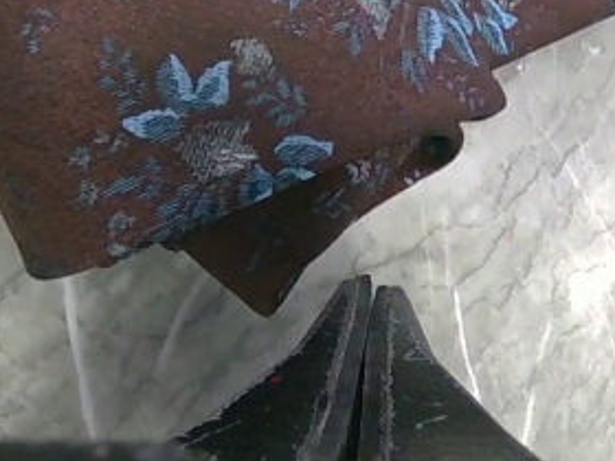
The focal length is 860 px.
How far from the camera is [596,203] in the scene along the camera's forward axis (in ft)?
0.65

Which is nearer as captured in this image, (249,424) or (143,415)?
(249,424)

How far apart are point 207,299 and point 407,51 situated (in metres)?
0.06

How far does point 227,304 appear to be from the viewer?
15.8cm

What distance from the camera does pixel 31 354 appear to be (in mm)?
143

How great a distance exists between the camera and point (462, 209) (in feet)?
0.59

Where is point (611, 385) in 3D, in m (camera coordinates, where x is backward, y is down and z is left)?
(-0.197, 0.037, -0.072)

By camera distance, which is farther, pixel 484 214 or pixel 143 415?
pixel 484 214

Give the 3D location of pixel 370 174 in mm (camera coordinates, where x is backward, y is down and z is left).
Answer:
(-134, -9, -10)

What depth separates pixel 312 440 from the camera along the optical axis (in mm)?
82

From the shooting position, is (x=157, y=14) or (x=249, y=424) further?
(x=157, y=14)

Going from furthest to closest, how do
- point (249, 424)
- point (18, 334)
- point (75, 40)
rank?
point (18, 334)
point (75, 40)
point (249, 424)

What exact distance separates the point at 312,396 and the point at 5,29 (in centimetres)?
5.7

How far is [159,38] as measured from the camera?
0.360 feet

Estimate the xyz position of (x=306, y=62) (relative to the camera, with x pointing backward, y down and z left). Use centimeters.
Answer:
(-11.7, -2.3, 0.0)

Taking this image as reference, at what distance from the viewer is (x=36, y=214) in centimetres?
11.2

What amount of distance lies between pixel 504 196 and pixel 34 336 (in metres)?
0.10

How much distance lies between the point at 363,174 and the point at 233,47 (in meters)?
0.03

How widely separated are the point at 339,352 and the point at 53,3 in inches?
2.16

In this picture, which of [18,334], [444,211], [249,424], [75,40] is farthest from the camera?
[444,211]

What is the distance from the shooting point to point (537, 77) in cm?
19.1

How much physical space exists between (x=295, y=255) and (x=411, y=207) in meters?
0.04

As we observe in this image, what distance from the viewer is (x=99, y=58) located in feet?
0.35
